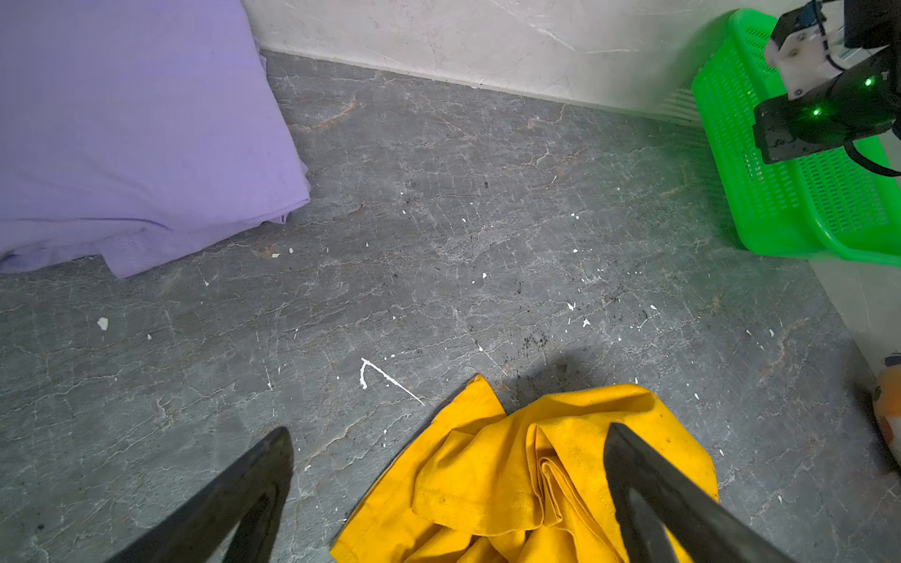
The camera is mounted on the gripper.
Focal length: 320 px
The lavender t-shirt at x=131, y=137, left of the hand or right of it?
left
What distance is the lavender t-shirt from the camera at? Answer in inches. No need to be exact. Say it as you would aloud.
ten inches
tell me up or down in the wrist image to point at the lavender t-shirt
up
